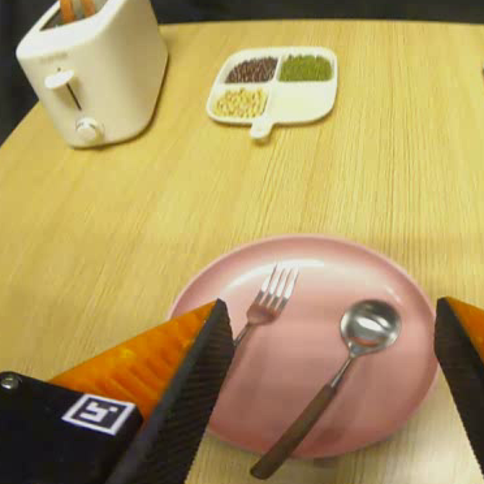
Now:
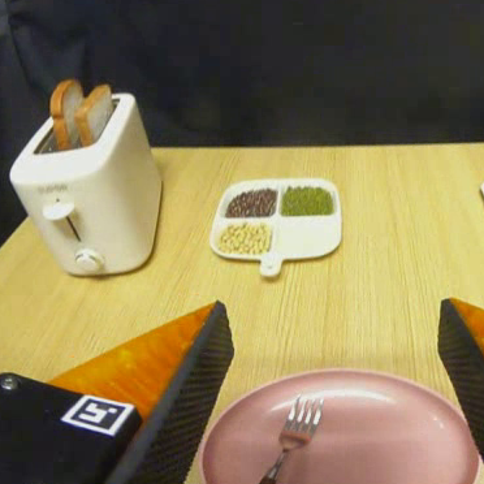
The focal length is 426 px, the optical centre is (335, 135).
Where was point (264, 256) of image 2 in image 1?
[256, 120]
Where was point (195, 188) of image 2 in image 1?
[200, 58]
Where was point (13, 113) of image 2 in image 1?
[30, 7]
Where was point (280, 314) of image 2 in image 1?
[265, 178]
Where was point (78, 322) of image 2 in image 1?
[76, 193]
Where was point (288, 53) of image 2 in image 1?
out of view
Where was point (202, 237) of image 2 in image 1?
[200, 103]
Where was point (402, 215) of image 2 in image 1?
[400, 90]
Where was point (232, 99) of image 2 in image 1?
out of view
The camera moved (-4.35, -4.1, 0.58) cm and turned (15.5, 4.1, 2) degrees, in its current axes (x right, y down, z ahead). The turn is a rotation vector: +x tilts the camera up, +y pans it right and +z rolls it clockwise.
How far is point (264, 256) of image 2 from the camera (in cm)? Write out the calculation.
In image 1: (256, 120)
Lens distortion: too large to triangulate
Depth by eye ≈ 46.4 cm
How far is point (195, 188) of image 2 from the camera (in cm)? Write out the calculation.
In image 1: (200, 58)
Lens distortion: too large to triangulate
Depth by eye ≈ 64.5 cm
